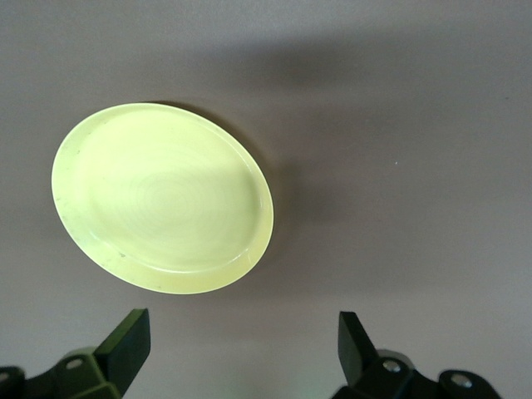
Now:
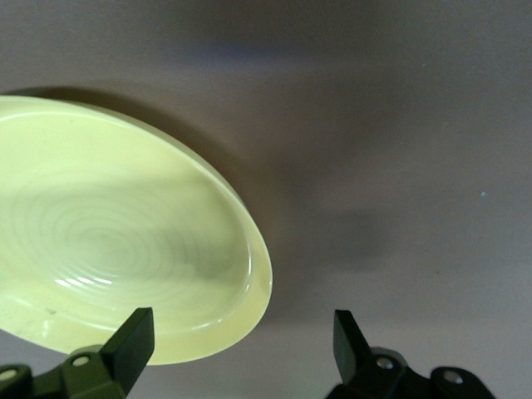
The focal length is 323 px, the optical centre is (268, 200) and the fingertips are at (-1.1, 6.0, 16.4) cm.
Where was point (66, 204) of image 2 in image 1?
[150, 175]
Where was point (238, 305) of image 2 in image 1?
[252, 245]
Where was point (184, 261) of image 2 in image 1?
[218, 217]
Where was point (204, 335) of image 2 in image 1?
[228, 268]
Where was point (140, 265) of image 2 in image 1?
[188, 221]
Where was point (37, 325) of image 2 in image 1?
[113, 262]
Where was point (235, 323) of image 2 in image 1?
[249, 257]
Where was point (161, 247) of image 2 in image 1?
[204, 207]
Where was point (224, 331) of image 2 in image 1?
[241, 264]
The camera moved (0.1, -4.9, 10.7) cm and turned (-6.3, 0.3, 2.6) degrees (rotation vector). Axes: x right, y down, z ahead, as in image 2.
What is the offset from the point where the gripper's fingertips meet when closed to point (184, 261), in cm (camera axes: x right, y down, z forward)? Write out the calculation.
In image 1: (218, 217)
Lens distortion: small
Without the rotation = (218, 217) rotated by (6.3, -0.3, -2.6) degrees = (216, 184)
Disparity in y = 184 - 261 = -77 px
Pixels from centre = 184 - 200 = -16 px
Depth = (focal length × move down - pixels from centre × move ahead) / disparity = (323 × (-4.9) - (-16) × 10.7) / (-77) = (-1582.7 - (-171.2)) / (-77) = -1411.5 / (-77) = 18.3 cm
Right of the camera = (x - centre x) × depth / focal length = (184 - 268) × 18.3 / 323 = -4.8 cm
Down from the camera = (y - centre y) × depth / focal length = (261 - 200) × 18.3 / 323 = 3.5 cm
Offset = (right, down, depth) - fingertips = (-4.8, 3.5, 18.3) - (-1.1, 6.0, 16.4) = (-3.7, -2.5, 1.9) cm
Would the fingertips close on that exact spot? no
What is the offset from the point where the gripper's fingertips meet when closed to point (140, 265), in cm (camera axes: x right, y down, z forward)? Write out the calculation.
In image 1: (188, 221)
Lens distortion: small
Without the rotation = (188, 221) rotated by (6.3, -0.3, -2.6) degrees = (187, 189)
Disparity in y = 189 - 265 = -76 px
Pixels from centre = 189 - 200 = -11 px
Depth = (focal length × move down - pixels from centre × move ahead) / disparity = (323 × (-4.9) - (-11) × 10.7) / (-76) = (-1582.7 - (-117.7)) / (-76) = -1465 / (-76) = 19.3 cm
Right of the camera = (x - centre x) × depth / focal length = (140 - 268) × 19.3 / 323 = -7.6 cm
Down from the camera = (y - centre y) × depth / focal length = (265 - 200) × 19.3 / 323 = 3.9 cm
Offset = (right, down, depth) - fingertips = (-7.6, 3.9, 19.3) - (-1.1, 6.0, 16.4) = (-6.5, -2.1, 2.9) cm
Would the fingertips close on that exact spot? no
